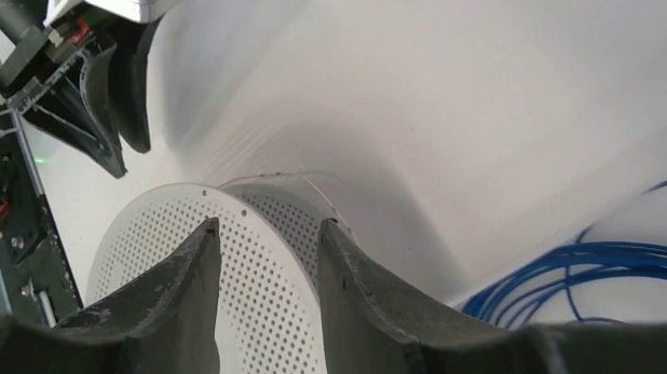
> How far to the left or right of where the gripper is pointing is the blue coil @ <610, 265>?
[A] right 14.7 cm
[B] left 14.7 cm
[A] right 14.7 cm
